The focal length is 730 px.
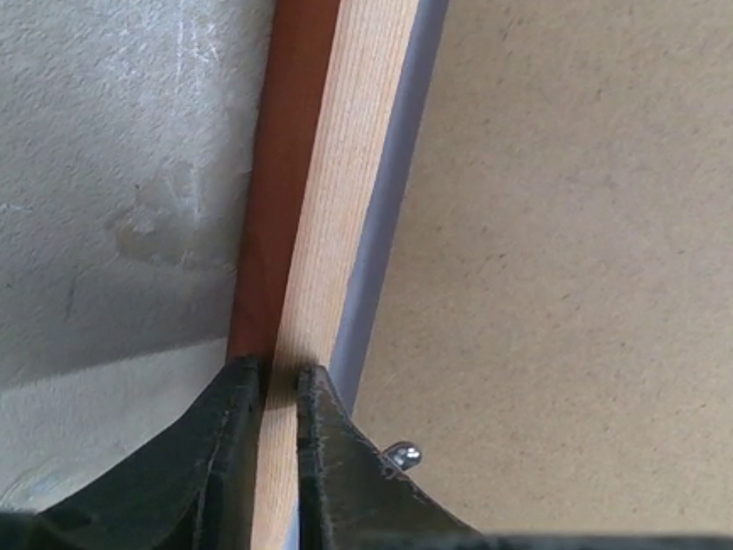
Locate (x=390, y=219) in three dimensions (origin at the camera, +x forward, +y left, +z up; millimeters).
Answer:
(162, -5, 12)

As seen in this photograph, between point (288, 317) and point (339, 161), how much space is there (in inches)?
1.25

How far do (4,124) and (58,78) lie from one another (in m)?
0.01

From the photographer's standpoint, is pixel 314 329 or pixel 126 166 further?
pixel 314 329

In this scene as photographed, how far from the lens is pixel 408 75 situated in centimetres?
13.4

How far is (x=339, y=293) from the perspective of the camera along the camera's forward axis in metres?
0.15

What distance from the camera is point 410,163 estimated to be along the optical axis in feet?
0.51

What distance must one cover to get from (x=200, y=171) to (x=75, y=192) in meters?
0.02

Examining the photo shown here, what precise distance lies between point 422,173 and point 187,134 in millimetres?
58

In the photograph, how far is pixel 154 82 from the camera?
4.48 inches

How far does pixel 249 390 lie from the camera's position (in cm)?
12.2

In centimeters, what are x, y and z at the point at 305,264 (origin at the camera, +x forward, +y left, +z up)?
(13.6, 1.2, 0.2)

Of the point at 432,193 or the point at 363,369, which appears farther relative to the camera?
the point at 363,369

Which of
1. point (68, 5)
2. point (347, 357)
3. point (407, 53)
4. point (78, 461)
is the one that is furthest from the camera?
point (347, 357)

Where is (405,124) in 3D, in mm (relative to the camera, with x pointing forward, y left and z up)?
(145, -7, 30)

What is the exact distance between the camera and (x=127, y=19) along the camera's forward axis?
106mm

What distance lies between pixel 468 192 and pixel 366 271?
32mm

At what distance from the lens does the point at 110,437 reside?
156 millimetres

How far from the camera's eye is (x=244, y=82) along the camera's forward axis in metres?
0.12

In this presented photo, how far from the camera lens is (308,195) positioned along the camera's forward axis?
12.7 cm

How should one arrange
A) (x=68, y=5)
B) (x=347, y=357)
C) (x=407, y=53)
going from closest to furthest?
(x=68, y=5) < (x=407, y=53) < (x=347, y=357)

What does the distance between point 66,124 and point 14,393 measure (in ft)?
0.18

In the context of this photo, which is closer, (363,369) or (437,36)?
(437,36)
